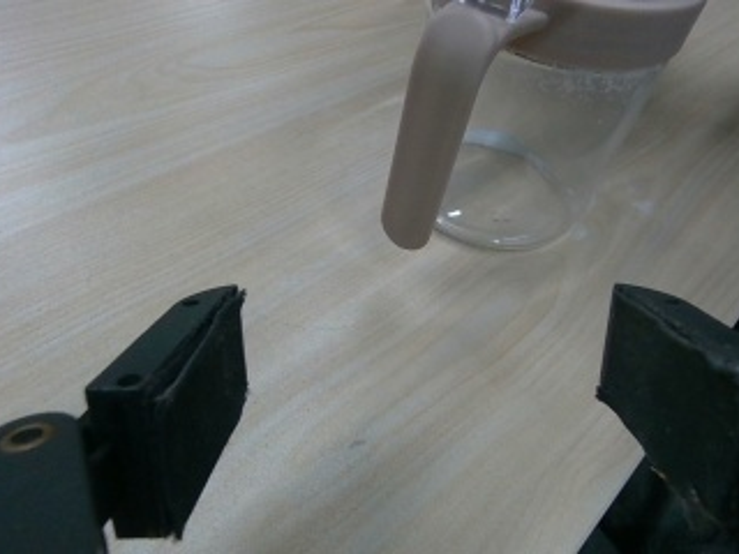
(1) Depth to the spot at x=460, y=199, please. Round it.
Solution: Close to 18 cm.
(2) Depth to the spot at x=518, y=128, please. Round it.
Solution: Close to 15 cm.
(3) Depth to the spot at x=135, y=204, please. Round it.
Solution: Close to 19 cm.
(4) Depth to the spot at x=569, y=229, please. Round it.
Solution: Close to 20 cm.
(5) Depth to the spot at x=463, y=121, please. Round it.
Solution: Close to 13 cm.
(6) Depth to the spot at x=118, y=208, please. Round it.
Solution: Close to 19 cm.
